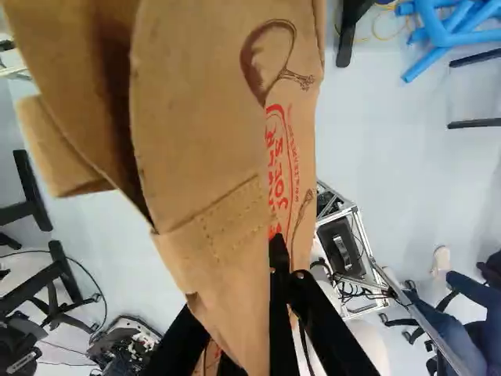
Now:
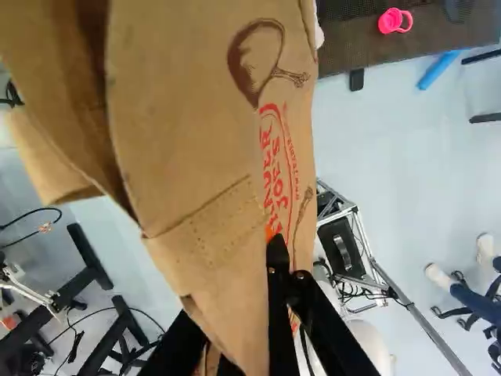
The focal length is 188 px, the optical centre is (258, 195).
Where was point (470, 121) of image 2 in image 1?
[448, 126]
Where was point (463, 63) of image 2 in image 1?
[450, 65]
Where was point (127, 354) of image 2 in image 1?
[56, 306]
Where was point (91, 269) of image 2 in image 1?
[30, 202]
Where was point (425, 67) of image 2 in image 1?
[412, 60]
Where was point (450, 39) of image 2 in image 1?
out of view
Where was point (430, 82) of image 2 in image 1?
[415, 76]
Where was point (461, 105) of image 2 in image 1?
[442, 108]
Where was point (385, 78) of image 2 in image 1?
[372, 62]
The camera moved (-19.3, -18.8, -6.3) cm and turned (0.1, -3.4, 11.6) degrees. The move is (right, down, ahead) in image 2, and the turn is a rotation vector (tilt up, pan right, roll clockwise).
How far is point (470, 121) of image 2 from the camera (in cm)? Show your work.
Match in image 1: (448, 126)
Lens distortion: too large to triangulate
Estimated depth ≈ 111.3 cm
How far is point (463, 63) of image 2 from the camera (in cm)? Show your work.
Match in image 1: (450, 65)
Lens distortion: too large to triangulate
Estimated depth ≈ 102.1 cm
